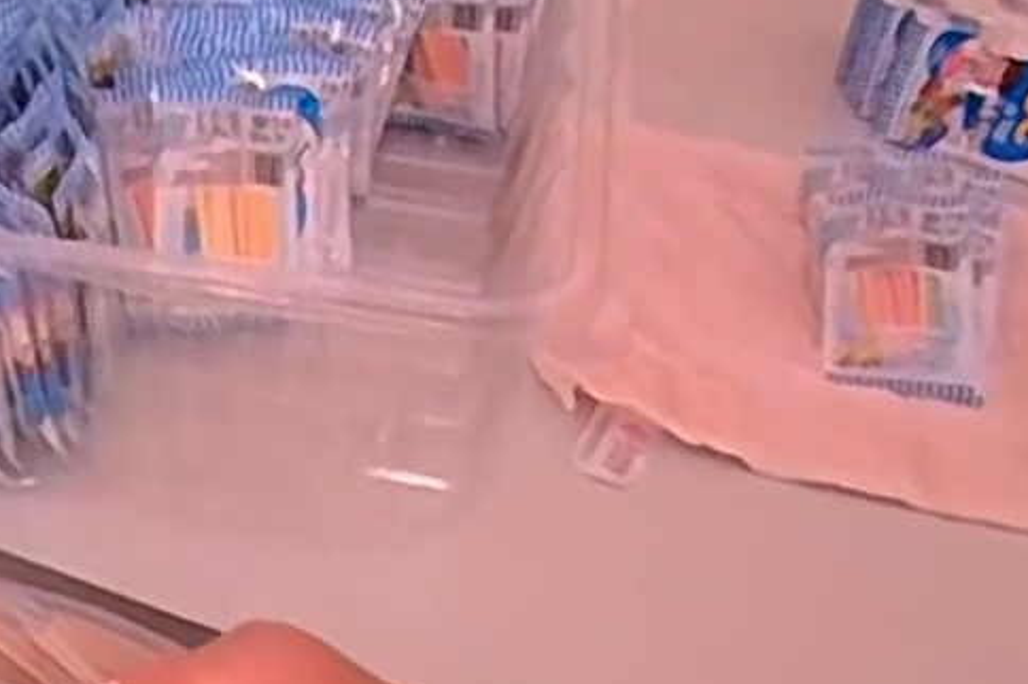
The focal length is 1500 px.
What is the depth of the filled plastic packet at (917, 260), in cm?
69.9
